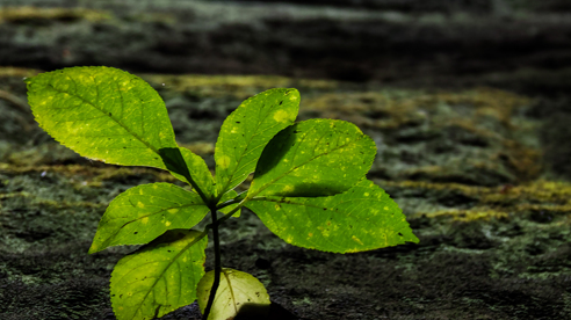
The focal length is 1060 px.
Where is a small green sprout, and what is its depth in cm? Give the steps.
Position in the image: (241, 177)
Opposite edges: (38, 121), (417, 238)
Apparent span = sqrt((417 - 38)^2 + (238 - 121)^2) = 397 px
True span ≈ 12.9 cm
Depth = focal length * true span / apparent span = 1060 * 12.9 / 397 = 34.4 cm
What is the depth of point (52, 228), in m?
0.422
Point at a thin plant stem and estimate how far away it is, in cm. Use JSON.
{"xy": [212, 285], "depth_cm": 35.0}
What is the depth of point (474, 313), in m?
0.387
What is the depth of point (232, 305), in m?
0.353
